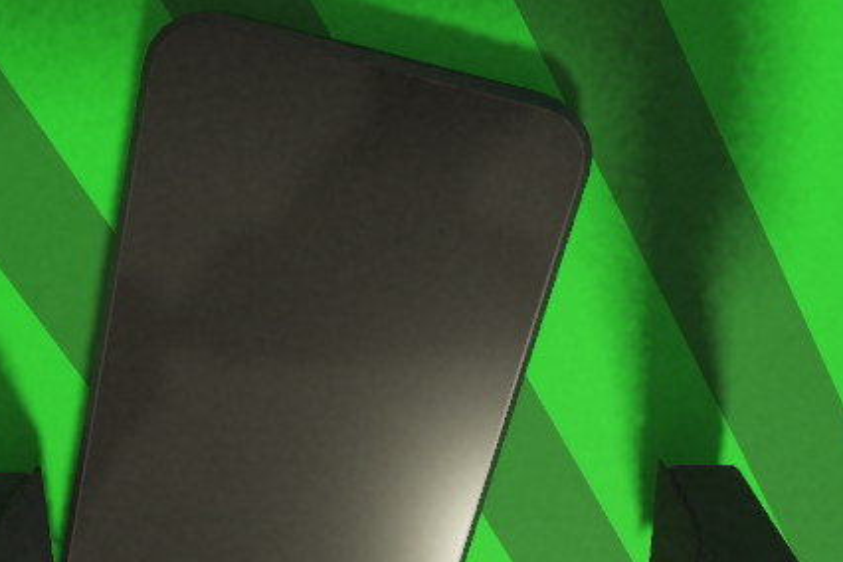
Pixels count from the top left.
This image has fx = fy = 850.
Question: Work out whether, in its camera frame, the gripper shifts up or down to point straight at the phone.
Answer: Up

Question: Please report the left/right offset of the phone from the gripper.
Answer: 0.7 cm left

